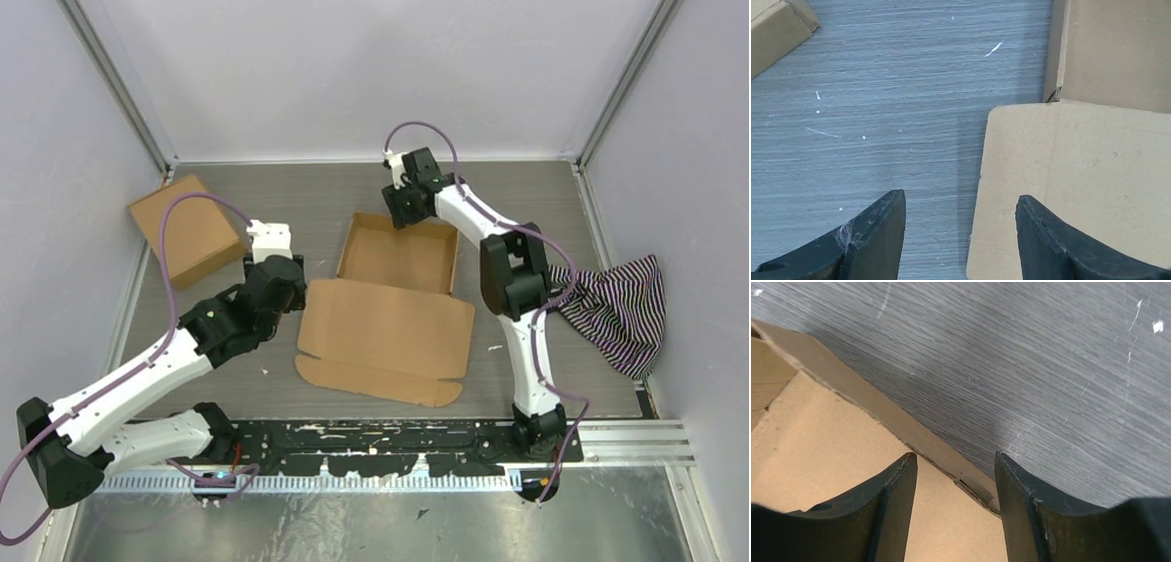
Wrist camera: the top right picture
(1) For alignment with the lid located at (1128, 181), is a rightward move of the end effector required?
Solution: yes
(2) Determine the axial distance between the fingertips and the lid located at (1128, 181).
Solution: approx. 9.5 cm
